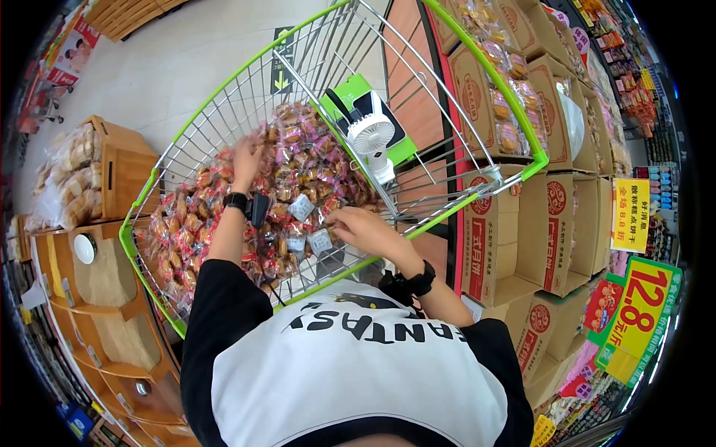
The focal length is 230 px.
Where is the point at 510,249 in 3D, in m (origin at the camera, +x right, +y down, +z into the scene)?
(0.600, 0.133, 0.672)

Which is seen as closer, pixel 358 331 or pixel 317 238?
pixel 358 331

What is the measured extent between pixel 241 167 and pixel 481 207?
0.612 meters

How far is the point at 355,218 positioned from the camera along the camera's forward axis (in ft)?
1.191

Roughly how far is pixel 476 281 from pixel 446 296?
0.344 meters

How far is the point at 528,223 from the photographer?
600mm

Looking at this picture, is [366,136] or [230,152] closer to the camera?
[366,136]

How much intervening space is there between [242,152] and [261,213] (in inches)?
5.87

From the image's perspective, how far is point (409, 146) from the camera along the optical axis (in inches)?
21.72

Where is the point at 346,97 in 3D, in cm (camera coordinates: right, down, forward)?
(-0.1, -29.3, 53.4)

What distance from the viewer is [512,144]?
19.55 inches

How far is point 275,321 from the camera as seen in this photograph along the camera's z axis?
243mm

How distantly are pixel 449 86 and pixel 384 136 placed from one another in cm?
43.4

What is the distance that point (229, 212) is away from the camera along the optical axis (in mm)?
398

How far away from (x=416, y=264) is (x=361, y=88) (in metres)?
0.444

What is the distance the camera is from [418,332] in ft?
0.741

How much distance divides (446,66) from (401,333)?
79.5 centimetres

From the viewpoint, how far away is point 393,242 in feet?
1.096

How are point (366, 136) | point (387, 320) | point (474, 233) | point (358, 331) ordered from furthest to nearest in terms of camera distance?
point (474, 233)
point (366, 136)
point (387, 320)
point (358, 331)

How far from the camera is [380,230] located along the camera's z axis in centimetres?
34.0

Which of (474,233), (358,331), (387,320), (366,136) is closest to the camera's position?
(358,331)

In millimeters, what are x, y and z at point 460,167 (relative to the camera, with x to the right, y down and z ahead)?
(346, -138, 623)

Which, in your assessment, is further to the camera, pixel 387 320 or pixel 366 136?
pixel 366 136
